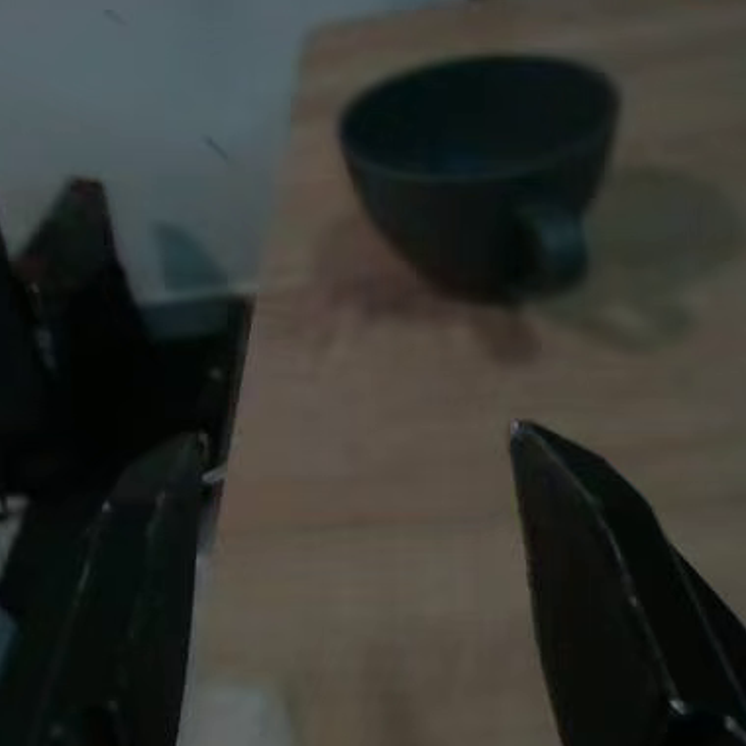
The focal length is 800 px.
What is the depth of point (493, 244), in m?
0.264
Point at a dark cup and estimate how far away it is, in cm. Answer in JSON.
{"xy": [458, 199], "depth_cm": 25.2}
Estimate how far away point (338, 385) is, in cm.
26.8
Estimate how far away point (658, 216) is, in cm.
30.9
